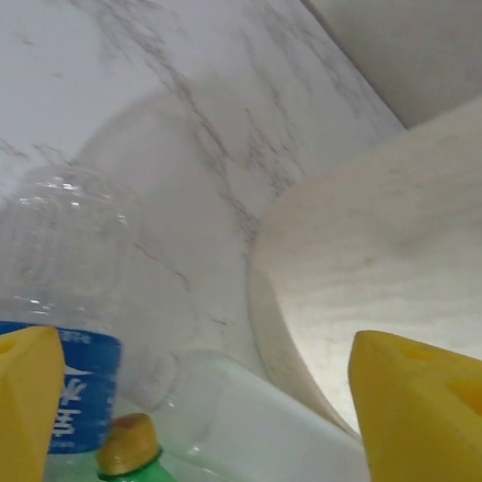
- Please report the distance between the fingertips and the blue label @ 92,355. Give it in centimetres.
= 9.7
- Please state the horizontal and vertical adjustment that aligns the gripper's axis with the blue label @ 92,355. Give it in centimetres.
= left: 4.7 / down: 6.3
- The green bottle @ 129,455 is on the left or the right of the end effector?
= left
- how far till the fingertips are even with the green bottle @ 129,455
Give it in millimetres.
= 52
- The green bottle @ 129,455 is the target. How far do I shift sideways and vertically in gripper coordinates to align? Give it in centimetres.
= left: 3.6 / down: 12.6
